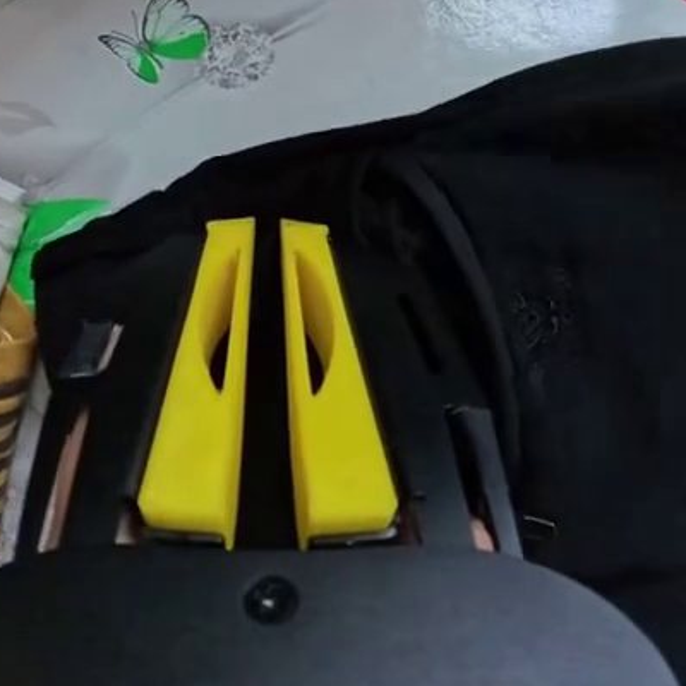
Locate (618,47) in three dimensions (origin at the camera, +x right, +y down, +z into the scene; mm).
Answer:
(149, -142, 196)

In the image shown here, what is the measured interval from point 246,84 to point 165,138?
0.045m

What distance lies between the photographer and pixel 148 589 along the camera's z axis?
0.053 m

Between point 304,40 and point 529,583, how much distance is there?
219 mm

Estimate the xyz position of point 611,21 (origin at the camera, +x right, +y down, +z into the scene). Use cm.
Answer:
(15.1, -15.9, 19.8)

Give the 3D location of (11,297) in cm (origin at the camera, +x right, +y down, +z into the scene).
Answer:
(-14.9, -1.4, 18.5)

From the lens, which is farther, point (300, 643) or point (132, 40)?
point (132, 40)

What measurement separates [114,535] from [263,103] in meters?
0.187

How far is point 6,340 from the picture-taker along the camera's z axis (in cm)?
18.2

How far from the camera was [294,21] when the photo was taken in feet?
0.623

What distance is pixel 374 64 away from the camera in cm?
19.3

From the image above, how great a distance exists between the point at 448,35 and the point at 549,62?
52 mm

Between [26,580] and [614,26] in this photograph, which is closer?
[26,580]

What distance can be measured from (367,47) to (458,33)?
0.046m

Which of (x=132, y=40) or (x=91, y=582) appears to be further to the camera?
(x=132, y=40)

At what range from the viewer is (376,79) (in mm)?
194

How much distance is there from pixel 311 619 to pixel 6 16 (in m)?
0.302

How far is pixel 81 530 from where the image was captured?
0.061 metres

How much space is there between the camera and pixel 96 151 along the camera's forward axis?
0.189m

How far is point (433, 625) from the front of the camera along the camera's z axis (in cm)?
5.5

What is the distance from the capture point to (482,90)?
196 mm
